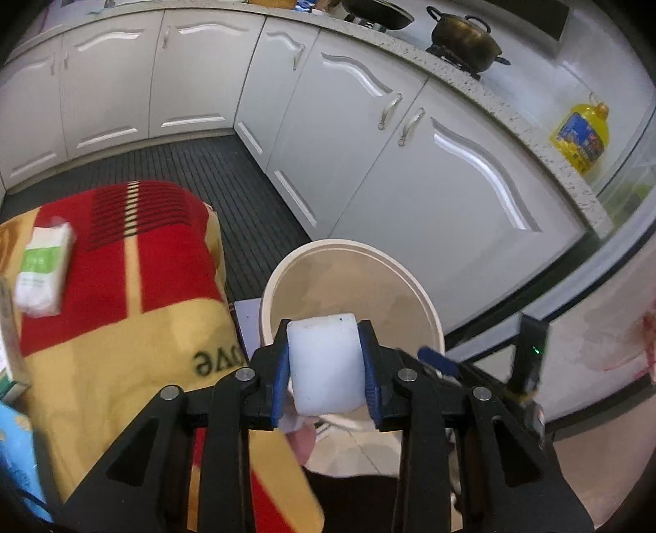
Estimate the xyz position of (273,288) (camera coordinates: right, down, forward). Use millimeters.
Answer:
(-58, 23, 285)

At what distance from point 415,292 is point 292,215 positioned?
722 mm

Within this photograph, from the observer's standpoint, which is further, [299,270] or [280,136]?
[280,136]

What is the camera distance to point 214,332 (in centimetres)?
17.1

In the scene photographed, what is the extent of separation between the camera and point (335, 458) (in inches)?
21.30

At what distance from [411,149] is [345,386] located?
0.55 meters

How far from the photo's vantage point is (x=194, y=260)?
0.20m

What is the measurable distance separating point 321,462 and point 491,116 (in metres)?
0.88

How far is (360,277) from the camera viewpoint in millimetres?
398

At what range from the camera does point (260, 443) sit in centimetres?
13.9

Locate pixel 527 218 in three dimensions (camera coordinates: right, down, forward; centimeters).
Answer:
(37.9, -9.3, 35.3)

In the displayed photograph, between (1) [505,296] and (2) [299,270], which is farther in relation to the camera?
(1) [505,296]

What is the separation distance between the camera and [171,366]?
0.14m

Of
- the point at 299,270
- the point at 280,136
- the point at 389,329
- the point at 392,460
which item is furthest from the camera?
the point at 280,136

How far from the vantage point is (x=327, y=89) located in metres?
0.62

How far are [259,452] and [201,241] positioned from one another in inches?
7.49

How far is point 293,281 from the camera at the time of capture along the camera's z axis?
0.36m
